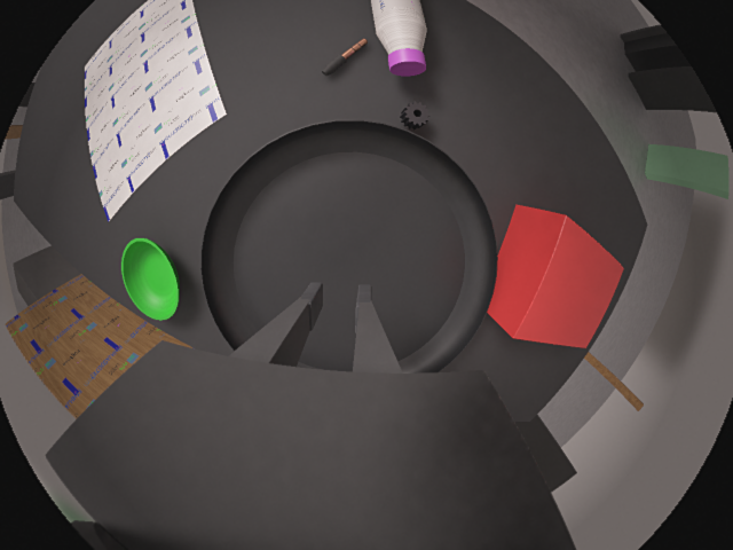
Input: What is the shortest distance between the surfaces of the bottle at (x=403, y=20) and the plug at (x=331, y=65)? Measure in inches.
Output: 0.4 inches
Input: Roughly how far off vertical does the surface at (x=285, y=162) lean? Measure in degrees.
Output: 58°
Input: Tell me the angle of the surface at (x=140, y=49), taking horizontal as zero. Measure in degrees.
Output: 0°
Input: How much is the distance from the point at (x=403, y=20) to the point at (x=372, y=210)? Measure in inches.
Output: 6.7 inches
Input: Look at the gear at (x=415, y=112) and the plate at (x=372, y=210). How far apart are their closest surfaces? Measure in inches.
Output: 0.6 inches
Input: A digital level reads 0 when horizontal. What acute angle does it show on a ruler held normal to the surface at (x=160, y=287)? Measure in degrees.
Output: 89°
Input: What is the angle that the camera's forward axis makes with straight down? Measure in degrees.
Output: 21°
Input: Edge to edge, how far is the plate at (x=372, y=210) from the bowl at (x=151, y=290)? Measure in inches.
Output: 1.5 inches
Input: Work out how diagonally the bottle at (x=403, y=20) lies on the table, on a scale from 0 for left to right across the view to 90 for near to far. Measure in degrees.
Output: 85°
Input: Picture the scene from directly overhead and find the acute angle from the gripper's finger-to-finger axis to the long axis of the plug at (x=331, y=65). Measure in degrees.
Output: 50°
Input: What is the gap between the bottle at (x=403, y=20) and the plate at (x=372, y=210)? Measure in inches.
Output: 2.2 inches
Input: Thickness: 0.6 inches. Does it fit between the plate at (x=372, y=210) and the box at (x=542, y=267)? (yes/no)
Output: no
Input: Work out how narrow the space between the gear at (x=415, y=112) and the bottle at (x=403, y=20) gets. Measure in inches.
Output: 1.2 inches
